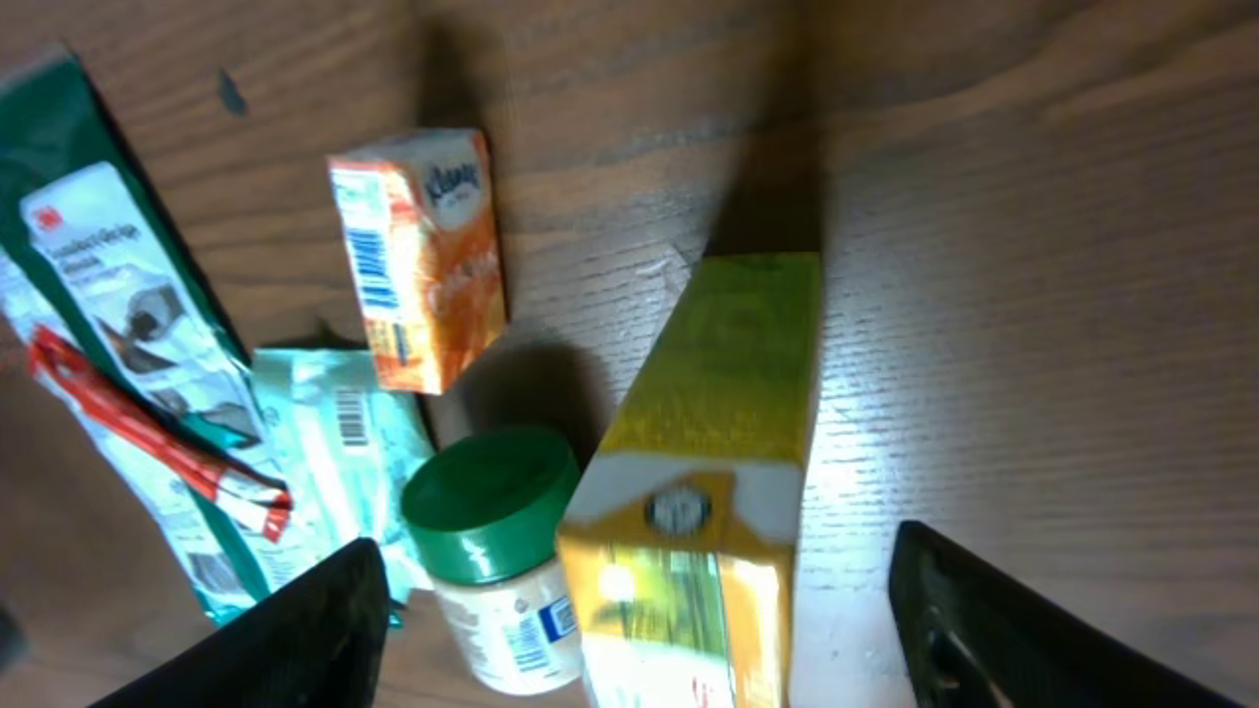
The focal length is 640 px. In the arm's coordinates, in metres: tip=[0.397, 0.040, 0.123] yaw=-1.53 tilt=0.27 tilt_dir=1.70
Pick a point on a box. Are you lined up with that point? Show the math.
Box: pixel (679, 530)
Going straight down, the gripper lands at: (631, 560)
Gap right in the picture ≈ 0.006 m
Gap up in the picture ≈ 0.004 m
Picture right, in the arm's axes = (cos(yaw), sin(yaw)) = (cos(-1.53), sin(-1.53)) = (0.041, -0.999)
Picture up, in the arm's axes = (-sin(yaw), cos(yaw)) = (0.999, 0.041)
Move = gap right × picture right + gap up × picture up = 0.006 × (0.041, -0.999) + 0.004 × (0.999, 0.041) = (0.004, -0.006) m
New position = tip + move = (0.397, 0.040) + (0.004, -0.006) = (0.401, 0.034) m
Distance to move = √(0.004² + (-0.006)²) = 0.007 m
Lined up (within 0.02 m)? 0.007 < 0.02, so yes
